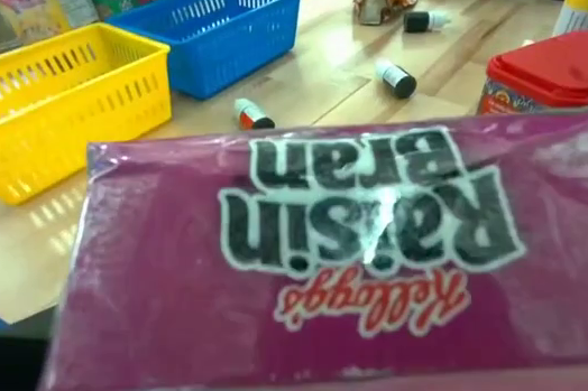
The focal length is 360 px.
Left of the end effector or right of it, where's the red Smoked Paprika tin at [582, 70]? Right
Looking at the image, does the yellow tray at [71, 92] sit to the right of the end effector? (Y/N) N
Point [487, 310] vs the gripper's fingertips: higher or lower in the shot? Lower
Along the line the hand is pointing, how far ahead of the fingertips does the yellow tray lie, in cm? Approximately 13 cm
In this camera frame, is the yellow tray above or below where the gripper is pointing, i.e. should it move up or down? Up
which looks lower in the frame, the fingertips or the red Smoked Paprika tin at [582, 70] The fingertips
